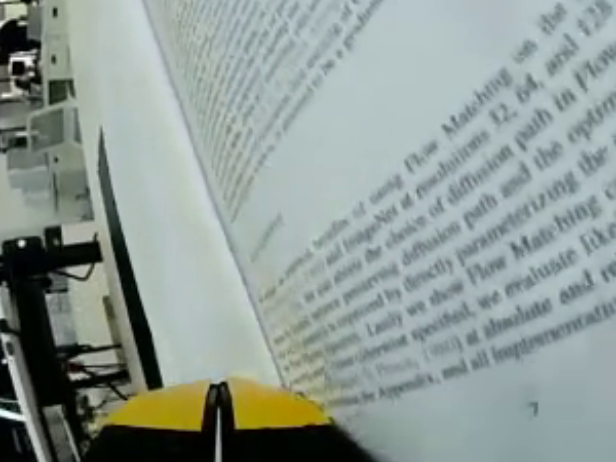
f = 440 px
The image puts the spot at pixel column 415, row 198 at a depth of 6.8 cm.
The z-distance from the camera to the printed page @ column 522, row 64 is 4.7 cm.
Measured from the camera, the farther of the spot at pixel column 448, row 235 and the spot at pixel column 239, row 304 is the spot at pixel column 239, row 304.
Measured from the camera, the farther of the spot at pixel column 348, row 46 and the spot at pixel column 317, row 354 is the spot at pixel column 317, row 354.
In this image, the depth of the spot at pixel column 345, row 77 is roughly 7.6 cm.
